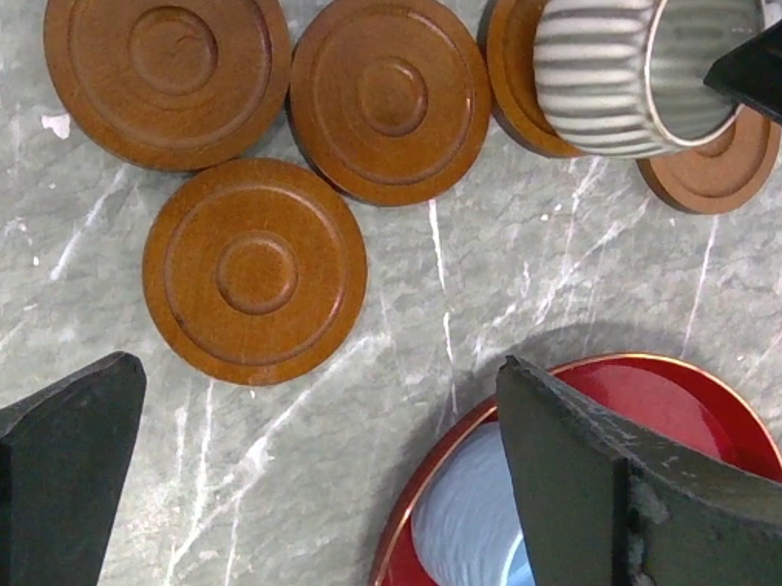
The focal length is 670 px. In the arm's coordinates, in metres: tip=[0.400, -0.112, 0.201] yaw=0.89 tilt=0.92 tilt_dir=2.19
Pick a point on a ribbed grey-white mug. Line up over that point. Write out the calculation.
Ribbed grey-white mug: pixel (656, 5)
Going straight down, the gripper lands at: (207, 316)
Gap right in the picture ≈ 0.175 m
Gap up in the picture ≈ 0.137 m
Picture right, in the arm's axes = (cos(yaw), sin(yaw)) = (cos(0.89), sin(0.89)) = (0.629, 0.777)
Picture up, in the arm's axes = (-sin(yaw), cos(yaw)) = (-0.777, 0.629)
Move = gap right * picture right + gap up * picture up = 0.175 * (0.629, 0.777) + 0.137 * (-0.777, 0.629) = (0.004, 0.222) m
New position = tip + move = (0.400, -0.112) + (0.004, 0.222) = (0.404, 0.110) m
Length of the move = sqrt(0.004^2 + 0.222^2) = 0.222 m
Lined up already (within 0.02 m)? 0.222 >= 0.02, so no
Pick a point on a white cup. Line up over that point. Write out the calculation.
White cup: pixel (469, 545)
Going straight down, the gripper lands at: (207, 316)
Gap right in the picture ≈ 0.114 m
Gap up in the picture ≈ -0.104 m
Picture right, in the arm's axes = (cos(yaw), sin(yaw)) = (cos(0.89), sin(0.89)) = (0.629, 0.777)
Picture up, in the arm's axes = (-sin(yaw), cos(yaw)) = (-0.777, 0.629)
Move = gap right * picture right + gap up * picture up = 0.114 * (0.629, 0.777) + (-0.104) * (-0.777, 0.629) = (0.153, 0.023) m
New position = tip + move = (0.400, -0.112) + (0.153, 0.023) = (0.553, -0.089) m
Length of the move = sqrt(0.153^2 + 0.023^2) = 0.155 m
Lined up already (within 0.02 m)? 0.155 >= 0.02, so no
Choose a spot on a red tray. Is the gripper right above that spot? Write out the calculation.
Red tray: pixel (656, 390)
Going straight down, the gripper lands at: (207, 316)
Gap right in the picture ≈ 0.274 m
Gap up in the picture ≈ -0.048 m
Picture right, in the arm's axes = (cos(yaw), sin(yaw)) = (cos(0.89), sin(0.89)) = (0.629, 0.777)
Picture up, in the arm's axes = (-sin(yaw), cos(yaw)) = (-0.777, 0.629)
Move = gap right * picture right + gap up * picture up = 0.274 * (0.629, 0.777) + (-0.048) * (-0.777, 0.629) = (0.210, 0.183) m
New position = tip + move = (0.400, -0.112) + (0.210, 0.183) = (0.610, 0.071) m
Length of the move = sqrt(0.210^2 + 0.183^2) = 0.279 m
Lined up (within 0.02 m)? 0.279 >= 0.02, so no
